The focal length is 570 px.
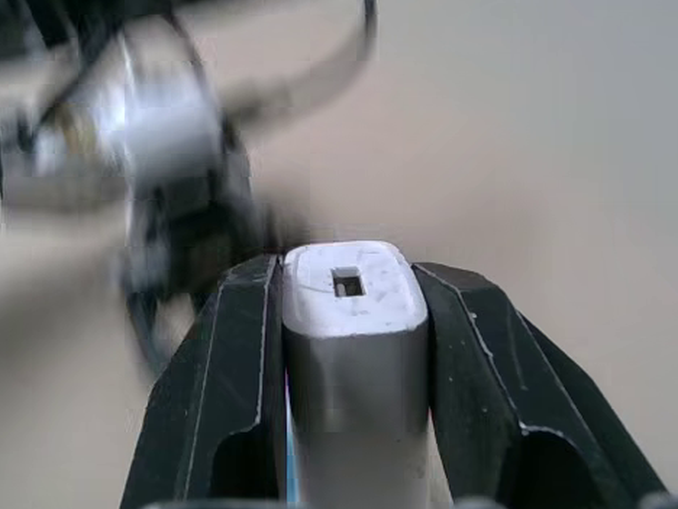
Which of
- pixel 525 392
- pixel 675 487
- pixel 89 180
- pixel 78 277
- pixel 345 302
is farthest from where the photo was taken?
pixel 78 277

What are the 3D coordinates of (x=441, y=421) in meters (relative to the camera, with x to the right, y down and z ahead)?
(0.014, 0.023, 0.084)

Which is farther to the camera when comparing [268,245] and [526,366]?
[268,245]

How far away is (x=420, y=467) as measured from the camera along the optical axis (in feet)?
0.31

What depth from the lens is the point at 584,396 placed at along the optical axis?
0.07m

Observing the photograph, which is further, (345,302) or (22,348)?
(22,348)

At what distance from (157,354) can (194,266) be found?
4.1cm

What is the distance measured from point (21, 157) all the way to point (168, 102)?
99 millimetres

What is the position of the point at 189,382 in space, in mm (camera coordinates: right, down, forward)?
(-17, 14, 65)

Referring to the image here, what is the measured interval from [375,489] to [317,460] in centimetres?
1.1

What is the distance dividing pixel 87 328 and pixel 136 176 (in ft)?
0.42

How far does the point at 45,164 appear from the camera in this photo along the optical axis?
0.878 feet

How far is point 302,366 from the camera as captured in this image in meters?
0.08

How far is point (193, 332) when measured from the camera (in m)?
0.07

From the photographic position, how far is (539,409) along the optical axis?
0.210ft

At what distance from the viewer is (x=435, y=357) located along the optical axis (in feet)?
0.28

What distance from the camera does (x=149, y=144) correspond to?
0.22 m

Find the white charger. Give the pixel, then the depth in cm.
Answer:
(354, 354), 8.2 cm
